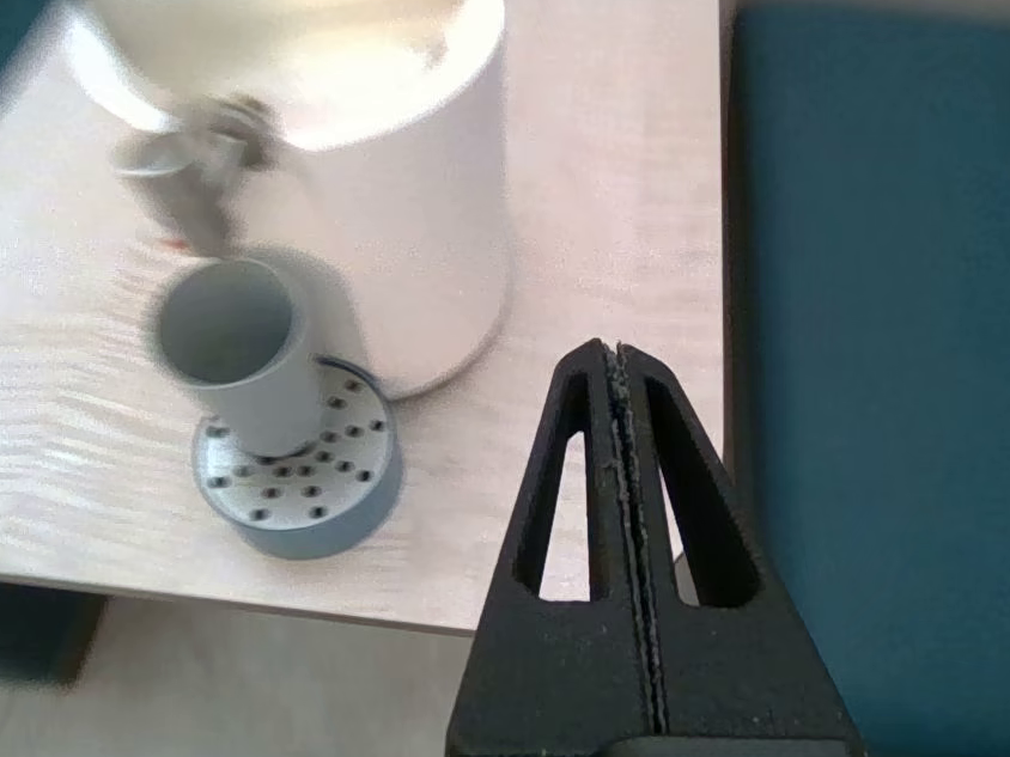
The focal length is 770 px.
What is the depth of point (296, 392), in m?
0.41
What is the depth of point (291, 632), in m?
1.19
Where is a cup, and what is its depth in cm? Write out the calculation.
Pixel: (235, 321)
Edge pixels: (183, 278), (321, 416)
Apparent size = sqrt((321 - 183)^2 + (416 - 278)^2) = 195 px
Physical size: about 10.6 cm
Distance = focal length * physical size / apparent size = 770 * 10.6 / 195 = 41.9 cm
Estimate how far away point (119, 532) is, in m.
0.49
